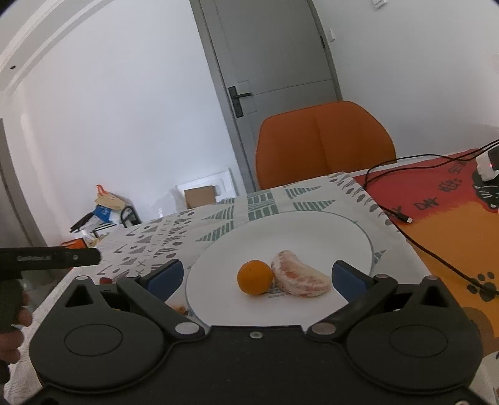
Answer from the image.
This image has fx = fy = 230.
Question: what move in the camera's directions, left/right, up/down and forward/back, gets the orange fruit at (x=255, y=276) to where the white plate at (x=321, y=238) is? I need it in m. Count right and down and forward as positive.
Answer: [+0.081, -0.032, +0.045]

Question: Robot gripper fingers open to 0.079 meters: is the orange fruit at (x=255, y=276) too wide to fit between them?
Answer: no

